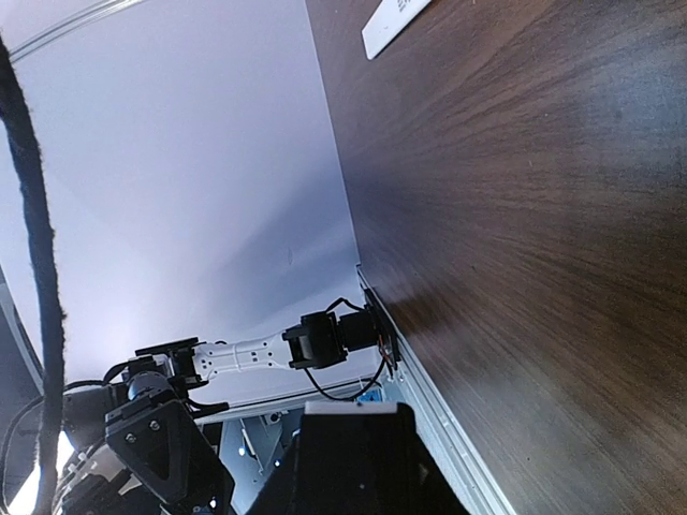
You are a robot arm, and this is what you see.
What is the distance between the camera and point (535, 258)? Round it. -> It's 5 in away.
How far is point (522, 347) from where the picture was taken? Round it. -> About 6 in.
What's the spatial distance between point (346, 369) and point (436, 151)? Round it. -> Somewhere around 29 in.
Estimate depth: point (346, 385). Round it. -> Around 34 in.
Given point (165, 137) and point (346, 369), return the one farther from the camera. -> The farther one is point (346, 369).
Point (436, 151) farther than point (454, 63) by? Round it. -> Close to 2 in.
what's the real distance point (535, 258) to point (165, 137)
Round it. -> Roughly 29 in in a straight line.
